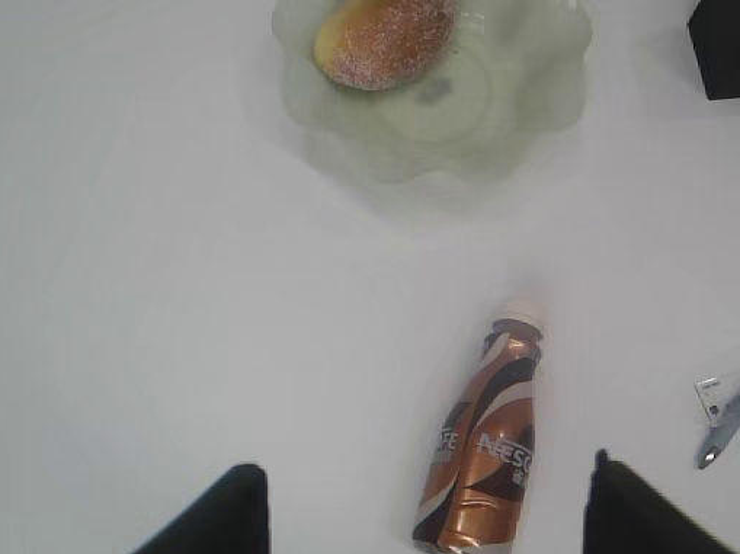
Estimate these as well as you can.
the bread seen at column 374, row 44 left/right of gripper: left
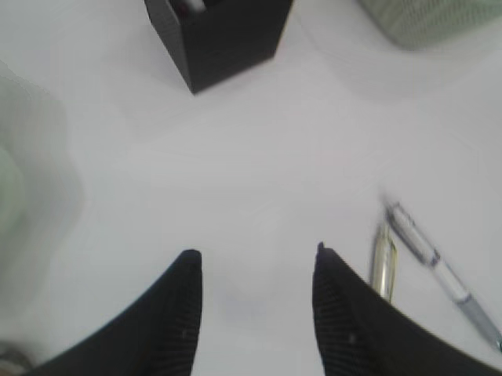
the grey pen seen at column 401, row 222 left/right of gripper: right
